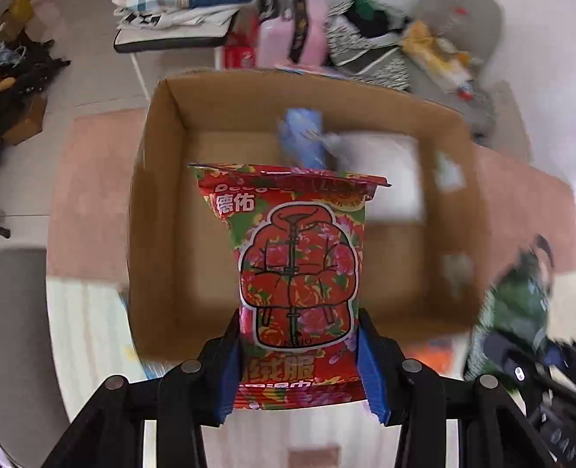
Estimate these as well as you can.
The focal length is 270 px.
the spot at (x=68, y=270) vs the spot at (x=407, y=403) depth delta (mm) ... 211
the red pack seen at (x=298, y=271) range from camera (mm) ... 111
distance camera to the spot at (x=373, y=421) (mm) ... 305
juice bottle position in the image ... not in view
